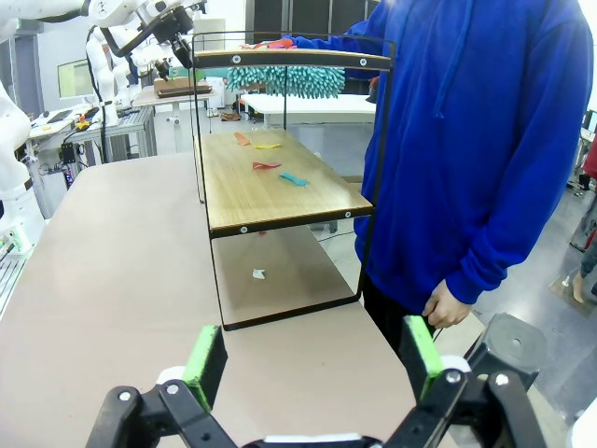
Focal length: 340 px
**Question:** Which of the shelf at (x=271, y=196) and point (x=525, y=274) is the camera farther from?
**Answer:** point (x=525, y=274)

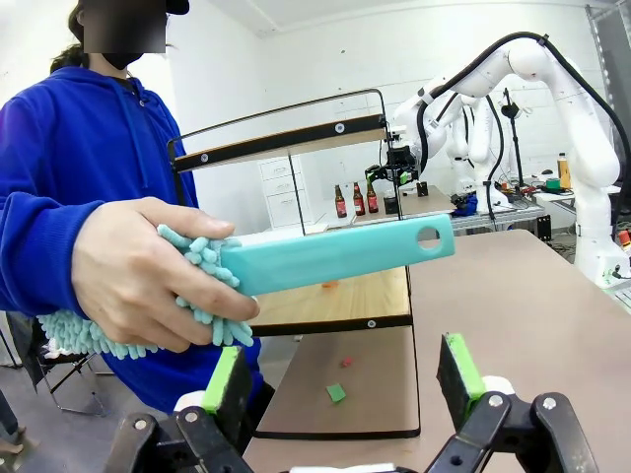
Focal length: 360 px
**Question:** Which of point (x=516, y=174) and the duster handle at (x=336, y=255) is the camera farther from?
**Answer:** point (x=516, y=174)

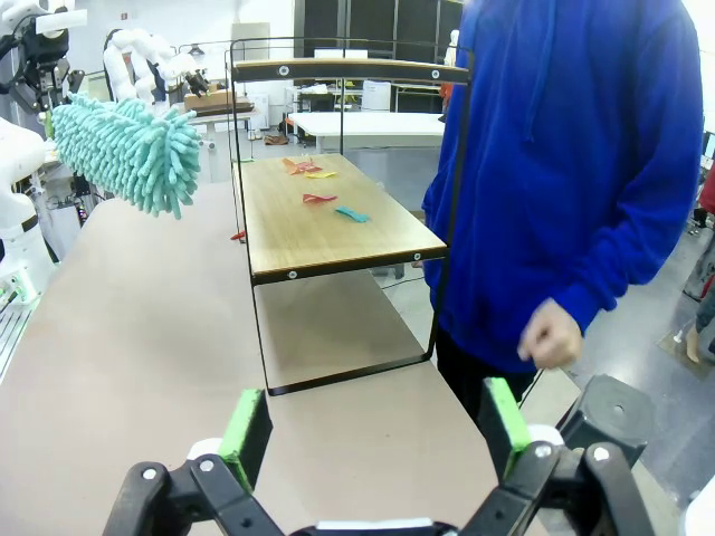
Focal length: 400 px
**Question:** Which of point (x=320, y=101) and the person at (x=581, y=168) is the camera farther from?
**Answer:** point (x=320, y=101)

